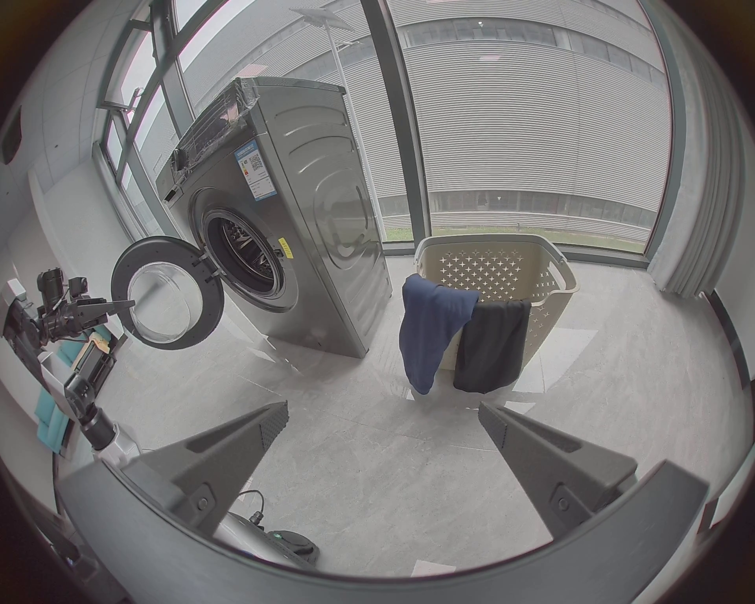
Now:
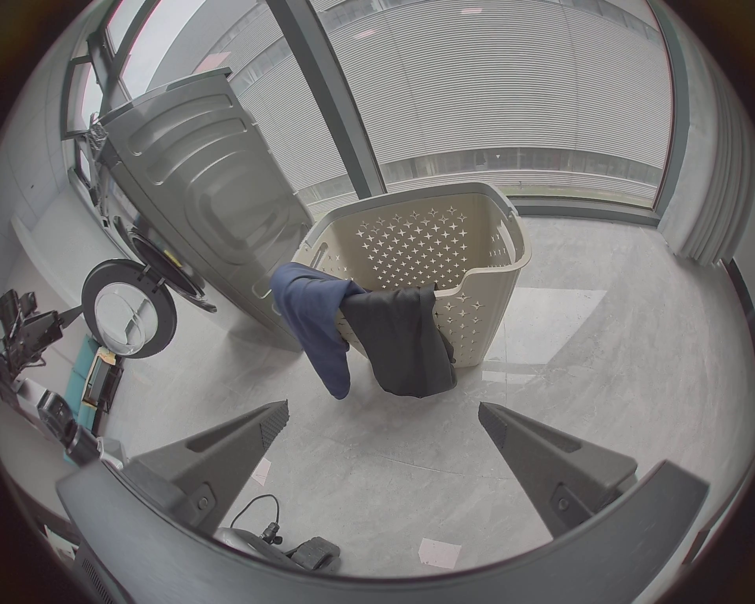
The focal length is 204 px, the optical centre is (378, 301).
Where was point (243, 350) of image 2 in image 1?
[289, 355]
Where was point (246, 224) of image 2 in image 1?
[348, 235]
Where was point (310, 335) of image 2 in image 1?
[438, 331]
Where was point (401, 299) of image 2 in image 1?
[511, 306]
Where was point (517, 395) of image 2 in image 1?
[552, 390]
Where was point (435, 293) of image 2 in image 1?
[531, 303]
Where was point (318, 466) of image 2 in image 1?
[392, 463]
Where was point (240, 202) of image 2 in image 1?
[347, 214]
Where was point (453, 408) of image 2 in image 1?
[508, 402]
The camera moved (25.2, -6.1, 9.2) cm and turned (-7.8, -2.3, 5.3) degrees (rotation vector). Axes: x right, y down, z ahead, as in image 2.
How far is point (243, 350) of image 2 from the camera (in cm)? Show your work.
In image 1: (289, 355)
Lens distortion: too large to triangulate
Depth by eye ≈ 78.1 cm
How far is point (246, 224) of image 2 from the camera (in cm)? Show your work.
In image 1: (348, 235)
Lens distortion: too large to triangulate
Depth by eye ≈ 44.4 cm
